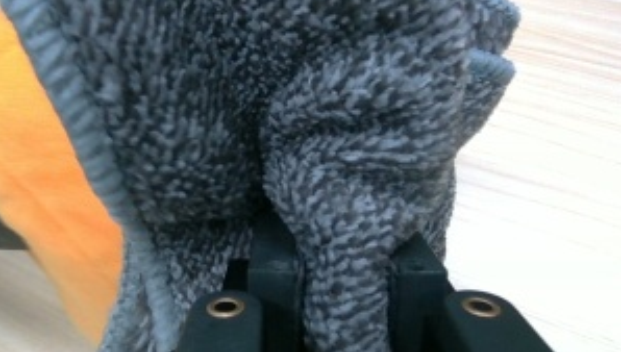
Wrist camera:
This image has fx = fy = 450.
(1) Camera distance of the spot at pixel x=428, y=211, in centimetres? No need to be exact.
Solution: 8 centimeters
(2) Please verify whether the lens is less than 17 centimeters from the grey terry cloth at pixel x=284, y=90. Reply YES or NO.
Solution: YES
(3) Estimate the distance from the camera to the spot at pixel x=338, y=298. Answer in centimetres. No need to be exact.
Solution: 8 centimeters
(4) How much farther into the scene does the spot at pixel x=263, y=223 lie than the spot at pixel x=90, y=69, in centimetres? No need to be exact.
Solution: 2 centimeters
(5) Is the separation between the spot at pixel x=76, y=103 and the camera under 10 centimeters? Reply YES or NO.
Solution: YES
